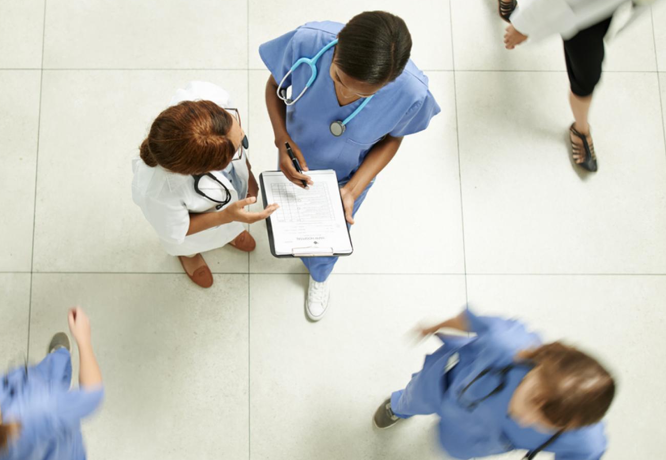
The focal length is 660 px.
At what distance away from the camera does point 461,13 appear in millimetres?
3323

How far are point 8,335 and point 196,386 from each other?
0.85 metres

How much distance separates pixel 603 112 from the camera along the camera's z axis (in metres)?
3.28

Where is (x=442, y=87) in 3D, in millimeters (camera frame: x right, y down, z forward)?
(531, -695, 3246)

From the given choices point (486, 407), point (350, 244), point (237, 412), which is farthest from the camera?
point (237, 412)

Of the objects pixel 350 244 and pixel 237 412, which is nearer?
pixel 350 244

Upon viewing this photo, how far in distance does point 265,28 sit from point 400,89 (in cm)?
142

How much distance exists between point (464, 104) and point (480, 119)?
0.10 meters

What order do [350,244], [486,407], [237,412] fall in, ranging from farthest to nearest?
[237,412] > [350,244] > [486,407]

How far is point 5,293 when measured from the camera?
288cm

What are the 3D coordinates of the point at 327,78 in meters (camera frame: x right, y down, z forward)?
(-0.02, -0.46, 2.01)

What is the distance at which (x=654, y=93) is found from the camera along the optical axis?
331 cm

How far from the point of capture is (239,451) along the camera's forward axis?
9.14ft

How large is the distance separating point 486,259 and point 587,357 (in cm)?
143

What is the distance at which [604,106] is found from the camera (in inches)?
130

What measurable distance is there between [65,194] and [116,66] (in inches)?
26.0

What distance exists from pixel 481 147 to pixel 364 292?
2.96 feet

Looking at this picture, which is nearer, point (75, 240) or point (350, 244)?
point (350, 244)

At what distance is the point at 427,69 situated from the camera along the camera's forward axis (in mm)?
3247

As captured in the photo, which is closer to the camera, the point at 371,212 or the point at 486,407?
the point at 486,407

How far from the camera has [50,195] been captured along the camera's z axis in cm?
298

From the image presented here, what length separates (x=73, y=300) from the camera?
2.90 meters

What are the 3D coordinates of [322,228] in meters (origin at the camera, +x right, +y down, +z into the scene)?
(-0.04, -0.01, 2.29)
